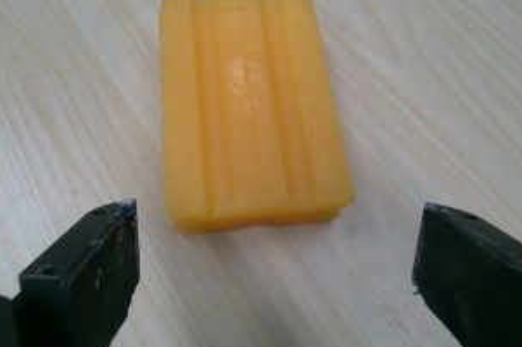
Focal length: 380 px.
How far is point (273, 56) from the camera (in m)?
0.16
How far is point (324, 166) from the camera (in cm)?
14.6
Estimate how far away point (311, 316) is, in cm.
15.5
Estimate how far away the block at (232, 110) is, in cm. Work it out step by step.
Actual span: about 7.0 cm
Edge pixels: (163, 115), (333, 103)
Span in pixels = sqrt((333 - 163)^2 + (115 - 103)^2) = 170 px
Distance from the camera = focal length * actual span / span in pixels = 380 * 7.0 / 170 = 15.6 cm
